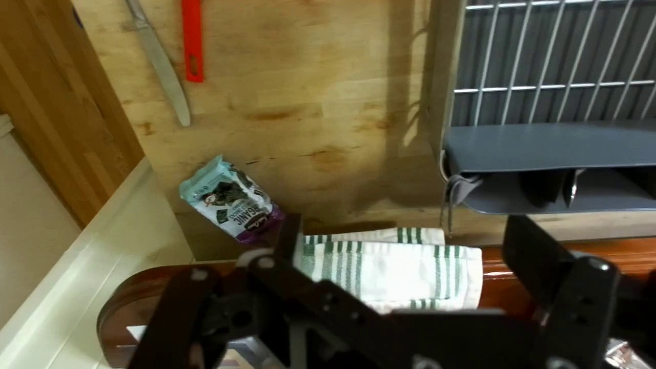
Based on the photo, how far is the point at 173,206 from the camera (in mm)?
590

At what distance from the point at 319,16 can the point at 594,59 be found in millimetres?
295

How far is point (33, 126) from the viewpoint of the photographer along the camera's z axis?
5.153ft

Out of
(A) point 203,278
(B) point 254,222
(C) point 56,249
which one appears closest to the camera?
(A) point 203,278

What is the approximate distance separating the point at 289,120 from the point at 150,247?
568 millimetres

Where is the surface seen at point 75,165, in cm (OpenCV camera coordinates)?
(-114.1, -9.0, 168.3)

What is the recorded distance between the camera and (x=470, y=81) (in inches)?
16.20

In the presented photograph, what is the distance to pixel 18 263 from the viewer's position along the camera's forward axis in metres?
1.598

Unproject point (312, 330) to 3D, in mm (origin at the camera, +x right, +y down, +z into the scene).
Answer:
(-4, 35, 92)

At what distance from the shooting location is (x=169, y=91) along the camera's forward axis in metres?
0.470

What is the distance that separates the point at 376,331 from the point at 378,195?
48.8 centimetres

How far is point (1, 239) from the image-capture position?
1.529 metres

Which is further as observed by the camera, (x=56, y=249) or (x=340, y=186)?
(x=56, y=249)

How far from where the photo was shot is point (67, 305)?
2.344 feet

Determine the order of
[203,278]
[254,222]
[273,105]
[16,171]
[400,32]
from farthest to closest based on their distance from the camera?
[16,171] > [254,222] > [273,105] > [400,32] > [203,278]

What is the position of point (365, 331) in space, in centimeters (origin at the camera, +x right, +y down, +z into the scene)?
(0.7, 3.1, 7.9)

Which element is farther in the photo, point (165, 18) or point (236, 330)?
point (165, 18)

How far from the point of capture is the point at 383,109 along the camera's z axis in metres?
0.480

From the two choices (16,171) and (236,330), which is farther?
(16,171)

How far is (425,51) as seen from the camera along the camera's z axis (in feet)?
1.426

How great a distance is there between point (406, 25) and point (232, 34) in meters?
0.198

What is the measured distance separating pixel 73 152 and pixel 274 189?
1.505m

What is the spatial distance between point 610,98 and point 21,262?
81.21 inches
